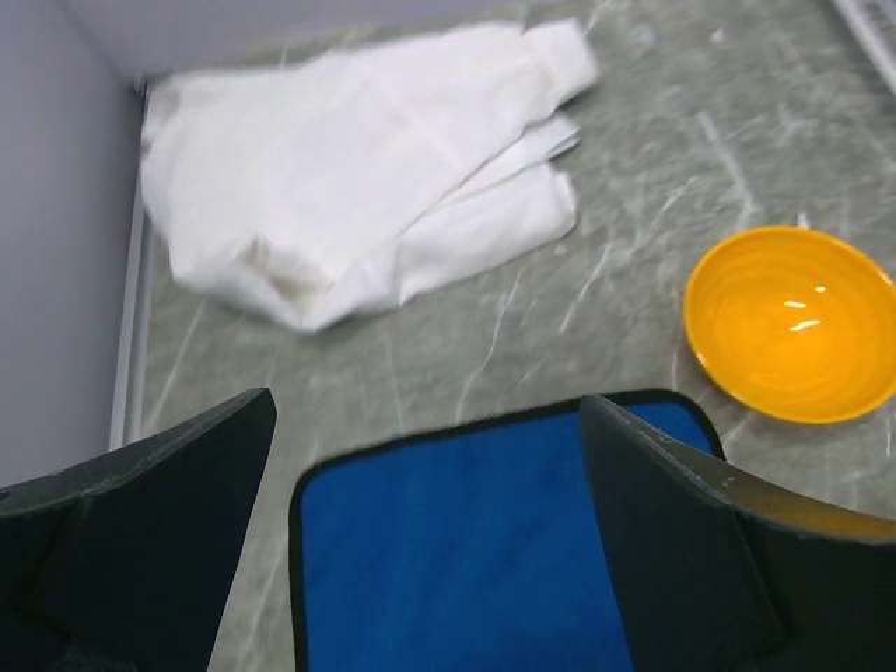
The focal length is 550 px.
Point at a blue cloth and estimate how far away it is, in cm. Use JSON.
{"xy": [452, 553], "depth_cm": 33.7}
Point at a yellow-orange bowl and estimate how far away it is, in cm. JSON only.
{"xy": [788, 308], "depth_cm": 35.4}
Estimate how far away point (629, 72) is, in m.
0.467
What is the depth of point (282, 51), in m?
0.522
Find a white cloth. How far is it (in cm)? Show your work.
Pixel: (340, 185)
Endpoints: (153, 219), (563, 149)
Size in pixels = sqrt((563 - 153)^2 + (219 - 149)^2) = 416 px
Actual size: about 32.8 cm
Distance from the camera = focal length * actual size / size in pixels = 550 * 32.8 / 416 = 43.4 cm
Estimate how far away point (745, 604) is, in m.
0.066
